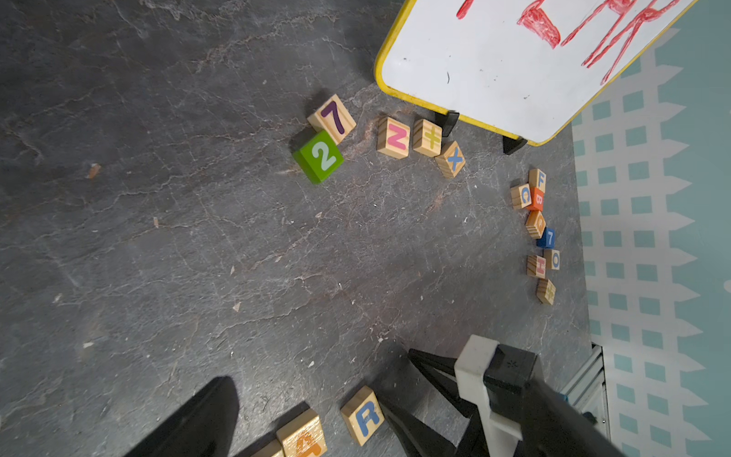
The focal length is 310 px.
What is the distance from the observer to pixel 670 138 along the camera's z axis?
20.26 inches

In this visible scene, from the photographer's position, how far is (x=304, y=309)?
0.251m

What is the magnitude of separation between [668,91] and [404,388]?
646 mm

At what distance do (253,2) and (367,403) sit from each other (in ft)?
1.044

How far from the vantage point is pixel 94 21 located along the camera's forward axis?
179 mm

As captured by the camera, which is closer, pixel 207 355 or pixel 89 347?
pixel 89 347

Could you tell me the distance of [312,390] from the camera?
253 millimetres

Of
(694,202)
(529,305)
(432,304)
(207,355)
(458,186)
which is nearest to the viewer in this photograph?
(207,355)

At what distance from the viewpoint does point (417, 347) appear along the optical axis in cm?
32.3

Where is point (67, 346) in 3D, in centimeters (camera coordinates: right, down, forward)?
(-15.9, 5.9, 17.1)

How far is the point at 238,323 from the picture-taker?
22.1 cm

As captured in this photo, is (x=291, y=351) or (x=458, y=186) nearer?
(x=291, y=351)

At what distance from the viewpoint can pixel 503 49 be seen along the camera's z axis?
0.287m

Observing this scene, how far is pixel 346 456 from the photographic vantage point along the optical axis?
10.63 inches

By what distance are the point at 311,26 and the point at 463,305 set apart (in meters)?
0.318

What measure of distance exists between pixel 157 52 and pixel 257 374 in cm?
21.3

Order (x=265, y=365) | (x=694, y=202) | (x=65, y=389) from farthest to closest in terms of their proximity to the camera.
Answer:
(x=694, y=202) → (x=265, y=365) → (x=65, y=389)

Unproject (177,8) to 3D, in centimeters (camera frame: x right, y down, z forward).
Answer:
(-12.3, -13.6, 20.4)

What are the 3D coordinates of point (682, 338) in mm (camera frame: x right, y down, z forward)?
(574, 186, 536)

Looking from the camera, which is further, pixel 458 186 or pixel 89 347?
pixel 458 186

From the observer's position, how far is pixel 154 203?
195 mm

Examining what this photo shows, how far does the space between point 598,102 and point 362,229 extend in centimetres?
60.9

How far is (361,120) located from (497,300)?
0.293 meters
